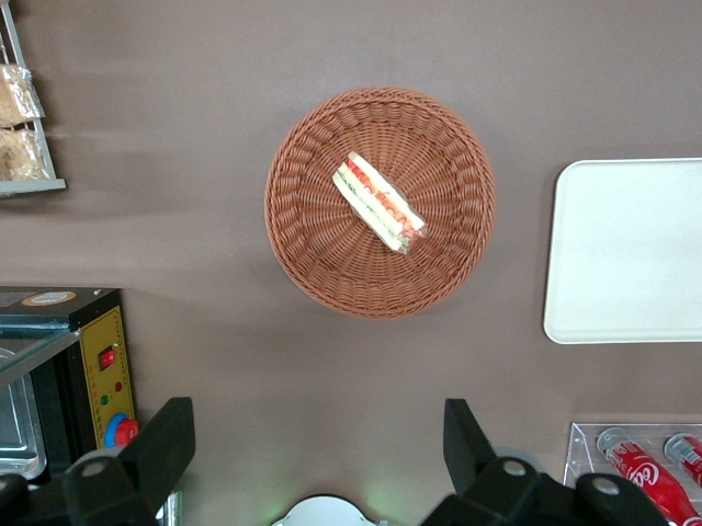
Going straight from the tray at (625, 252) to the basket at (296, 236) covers 47 cm.
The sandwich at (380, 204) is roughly 5 cm across.
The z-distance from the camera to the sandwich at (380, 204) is 49 cm.
